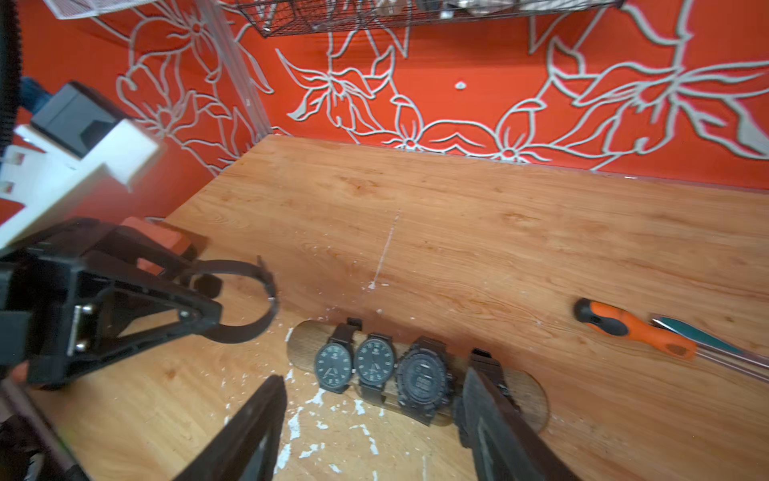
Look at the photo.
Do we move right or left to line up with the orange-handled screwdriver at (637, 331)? Right
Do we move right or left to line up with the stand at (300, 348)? Left
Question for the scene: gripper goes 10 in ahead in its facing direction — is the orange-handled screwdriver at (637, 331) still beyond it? Nope
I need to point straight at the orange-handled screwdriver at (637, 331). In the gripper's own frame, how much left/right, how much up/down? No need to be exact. Right: 0.29 m and down: 0.14 m
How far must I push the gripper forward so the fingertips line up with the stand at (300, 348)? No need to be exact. ~0.15 m
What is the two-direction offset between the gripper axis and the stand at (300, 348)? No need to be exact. Left: 0.08 m and down: 0.15 m
